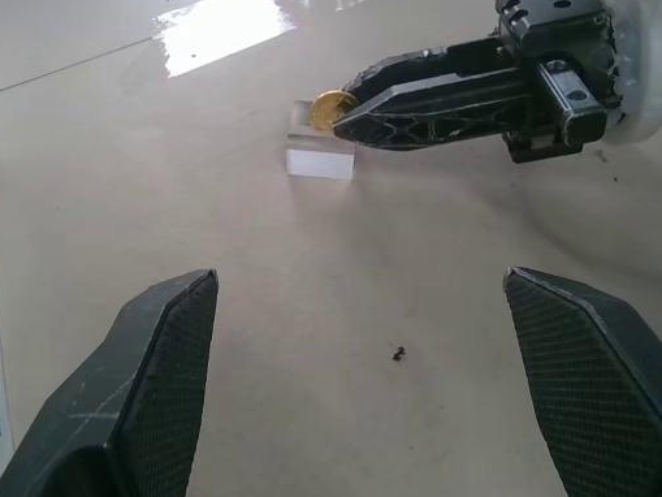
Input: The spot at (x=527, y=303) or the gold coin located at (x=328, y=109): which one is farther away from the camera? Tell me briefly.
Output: Farther: the gold coin located at (x=328, y=109)
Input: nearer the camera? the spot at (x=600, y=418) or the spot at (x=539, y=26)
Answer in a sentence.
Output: The spot at (x=600, y=418) sits closer.
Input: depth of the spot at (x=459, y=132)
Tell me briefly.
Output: Somewhere near 19.5 centimetres.
